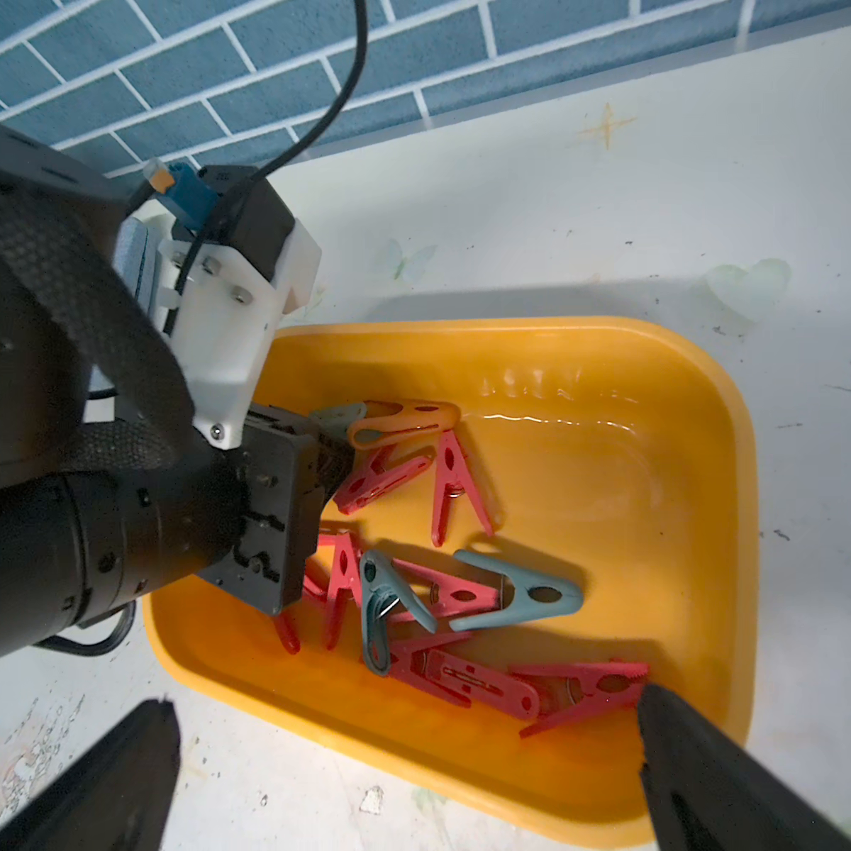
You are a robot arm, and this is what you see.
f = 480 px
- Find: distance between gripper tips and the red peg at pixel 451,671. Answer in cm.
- Roughly 13.6 cm.
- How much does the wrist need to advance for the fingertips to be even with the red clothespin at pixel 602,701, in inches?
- Looks like 2.7 in.
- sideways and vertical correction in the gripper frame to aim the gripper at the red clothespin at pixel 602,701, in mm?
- Shift 83 mm right and 87 mm down.
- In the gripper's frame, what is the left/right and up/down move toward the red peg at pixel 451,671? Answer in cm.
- It's 2.5 cm right and 9.8 cm down in the gripper's frame.
